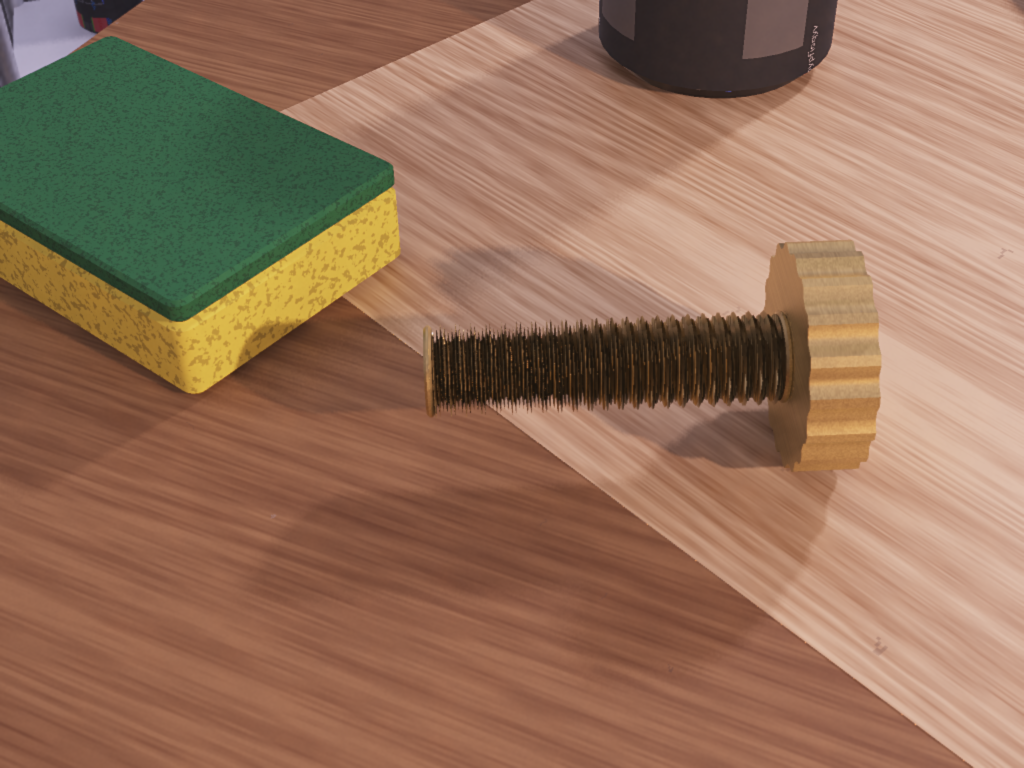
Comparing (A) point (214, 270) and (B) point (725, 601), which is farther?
(A) point (214, 270)

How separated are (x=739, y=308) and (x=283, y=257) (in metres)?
0.110

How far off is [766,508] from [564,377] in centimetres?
5.1

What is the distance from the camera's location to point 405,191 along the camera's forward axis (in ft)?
1.297

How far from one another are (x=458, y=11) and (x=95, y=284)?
0.188 m

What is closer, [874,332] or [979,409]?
[874,332]

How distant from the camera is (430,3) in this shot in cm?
47.8

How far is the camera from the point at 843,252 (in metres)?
0.292

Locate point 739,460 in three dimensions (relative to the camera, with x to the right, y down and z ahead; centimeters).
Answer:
(4.9, 1.7, 31.5)

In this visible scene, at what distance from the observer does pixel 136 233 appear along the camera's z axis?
33.4 cm

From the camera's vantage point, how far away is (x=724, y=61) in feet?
1.359

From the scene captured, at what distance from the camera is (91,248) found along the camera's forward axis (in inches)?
13.00

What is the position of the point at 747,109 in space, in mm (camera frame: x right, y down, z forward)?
(69, -80, 424)

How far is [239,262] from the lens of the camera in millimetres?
325

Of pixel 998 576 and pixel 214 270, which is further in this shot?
pixel 214 270

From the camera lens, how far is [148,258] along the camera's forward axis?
0.327 m

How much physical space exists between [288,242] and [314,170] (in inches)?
1.07
